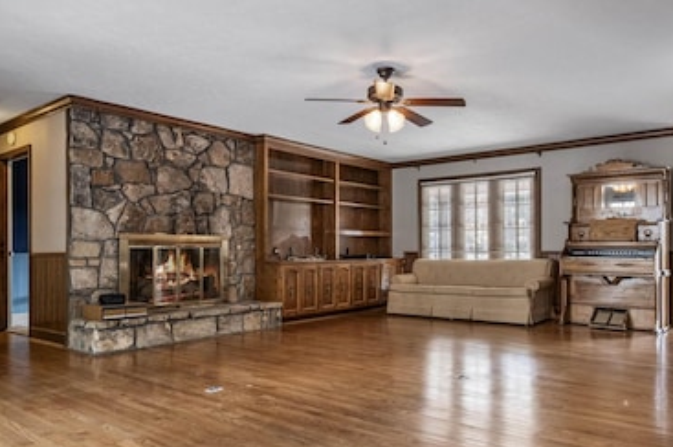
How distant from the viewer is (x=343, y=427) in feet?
10.2

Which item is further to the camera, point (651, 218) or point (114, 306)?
point (651, 218)

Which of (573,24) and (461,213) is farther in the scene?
(461,213)

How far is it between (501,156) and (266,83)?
4.71 metres

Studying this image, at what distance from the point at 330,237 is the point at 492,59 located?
492 centimetres

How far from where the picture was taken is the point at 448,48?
4.35 m

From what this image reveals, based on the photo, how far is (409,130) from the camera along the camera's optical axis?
24.2 ft

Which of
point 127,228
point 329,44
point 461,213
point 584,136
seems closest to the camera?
point 329,44

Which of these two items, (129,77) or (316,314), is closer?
(129,77)

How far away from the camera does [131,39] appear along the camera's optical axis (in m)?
4.35

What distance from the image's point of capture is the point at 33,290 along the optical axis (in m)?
6.65

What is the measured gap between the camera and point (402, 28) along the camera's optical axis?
13.1ft

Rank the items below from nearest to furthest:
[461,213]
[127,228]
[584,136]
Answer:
[127,228] → [584,136] → [461,213]

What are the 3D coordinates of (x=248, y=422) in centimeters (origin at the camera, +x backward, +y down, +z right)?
(-326, 116, -50)

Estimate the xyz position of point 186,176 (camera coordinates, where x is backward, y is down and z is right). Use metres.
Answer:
(-7.09, -0.55, -1.81)

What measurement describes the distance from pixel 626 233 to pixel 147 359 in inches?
231

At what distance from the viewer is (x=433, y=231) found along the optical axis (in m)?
9.58

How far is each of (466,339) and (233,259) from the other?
3.26m

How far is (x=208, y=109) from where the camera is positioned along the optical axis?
21.2 feet

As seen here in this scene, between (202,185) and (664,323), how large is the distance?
19.7 ft

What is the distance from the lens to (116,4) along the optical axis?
374cm

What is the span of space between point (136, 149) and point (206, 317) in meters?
2.05

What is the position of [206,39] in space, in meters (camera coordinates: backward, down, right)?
(-4.32, -1.34, -0.94)
